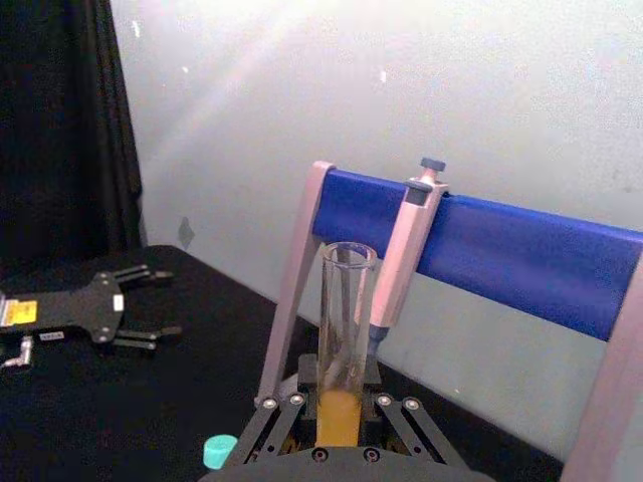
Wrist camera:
Prompt: Now determine: pixel <548, 34> or pixel <550, 330>, which is farther from the camera?
Response: pixel <550, 330>

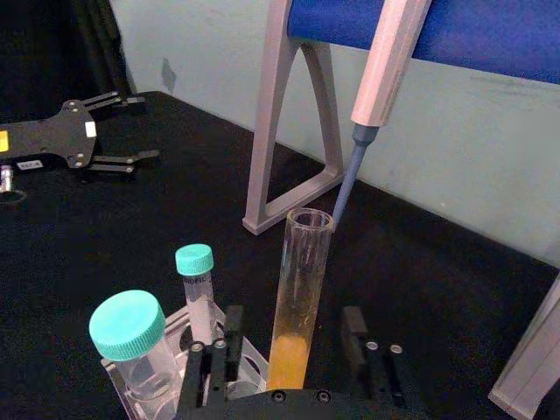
Prompt: Now determine: pixel <39, 180> or pixel <255, 198>, which is farther from the camera?
Response: pixel <39, 180>

